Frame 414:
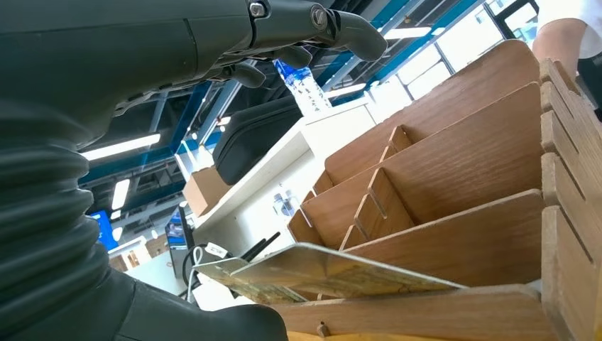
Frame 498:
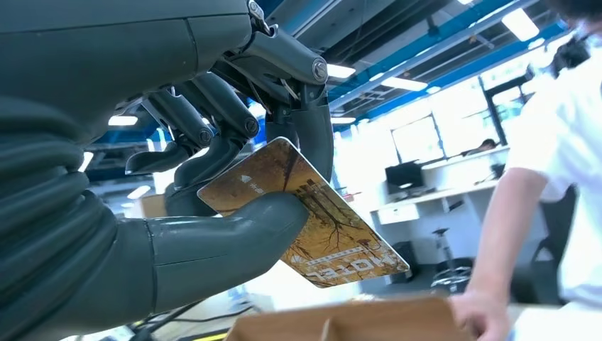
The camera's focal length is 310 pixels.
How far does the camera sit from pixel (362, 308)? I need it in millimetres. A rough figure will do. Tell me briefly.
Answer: Close to 244 mm.
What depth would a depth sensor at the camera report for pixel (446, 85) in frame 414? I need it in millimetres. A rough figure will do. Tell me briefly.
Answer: I'd say 209 mm.
